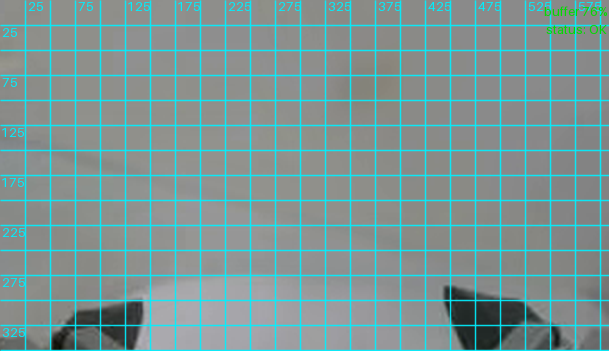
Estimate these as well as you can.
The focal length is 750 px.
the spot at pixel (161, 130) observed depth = 686 mm
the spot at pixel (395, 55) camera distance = 674 mm
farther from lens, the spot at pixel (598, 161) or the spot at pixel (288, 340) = the spot at pixel (598, 161)
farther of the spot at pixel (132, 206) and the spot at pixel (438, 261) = the spot at pixel (438, 261)
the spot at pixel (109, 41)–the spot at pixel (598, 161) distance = 462 mm
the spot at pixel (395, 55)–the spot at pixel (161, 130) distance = 224 mm
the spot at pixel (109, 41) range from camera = 666 mm
